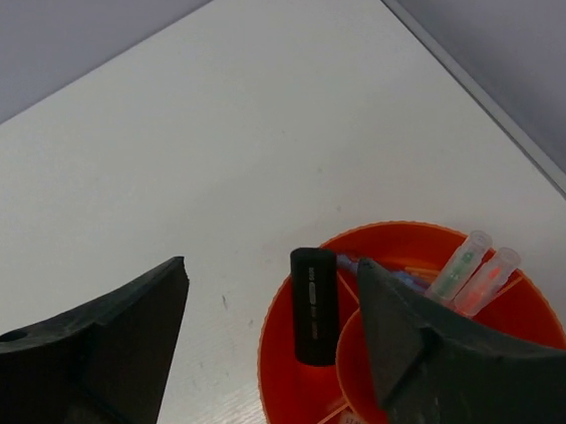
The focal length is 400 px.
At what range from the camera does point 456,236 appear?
0.207 metres

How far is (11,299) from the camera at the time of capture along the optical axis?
371 millimetres

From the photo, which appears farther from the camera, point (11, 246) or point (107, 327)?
point (11, 246)

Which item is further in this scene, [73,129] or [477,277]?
[73,129]

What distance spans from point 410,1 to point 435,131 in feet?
0.587

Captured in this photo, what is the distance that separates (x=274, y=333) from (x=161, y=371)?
106 millimetres

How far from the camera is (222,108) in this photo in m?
0.398

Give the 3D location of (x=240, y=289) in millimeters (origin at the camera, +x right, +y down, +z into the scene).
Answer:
(-35, 63, 323)

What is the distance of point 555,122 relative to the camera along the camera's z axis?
317 millimetres

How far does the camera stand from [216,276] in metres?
0.332

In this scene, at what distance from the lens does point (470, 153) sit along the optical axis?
320 mm

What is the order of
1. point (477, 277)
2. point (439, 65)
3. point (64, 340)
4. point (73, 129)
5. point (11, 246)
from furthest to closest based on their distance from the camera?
point (73, 129) → point (11, 246) → point (439, 65) → point (477, 277) → point (64, 340)

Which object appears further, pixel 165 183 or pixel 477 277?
pixel 165 183

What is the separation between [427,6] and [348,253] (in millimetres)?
309

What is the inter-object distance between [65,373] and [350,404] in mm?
141

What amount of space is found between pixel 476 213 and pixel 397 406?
0.796 ft

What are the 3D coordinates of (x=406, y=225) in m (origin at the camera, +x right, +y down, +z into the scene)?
(0.068, 0.007, 0.216)

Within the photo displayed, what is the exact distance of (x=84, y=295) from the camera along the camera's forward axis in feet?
1.164

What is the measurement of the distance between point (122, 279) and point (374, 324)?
0.947 feet

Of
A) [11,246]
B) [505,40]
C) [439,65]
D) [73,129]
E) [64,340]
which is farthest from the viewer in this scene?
[73,129]

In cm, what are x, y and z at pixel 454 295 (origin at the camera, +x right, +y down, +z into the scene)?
(6.8, 3.3, 15.5)

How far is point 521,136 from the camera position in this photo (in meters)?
0.329

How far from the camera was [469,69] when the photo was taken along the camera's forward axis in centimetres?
37.8
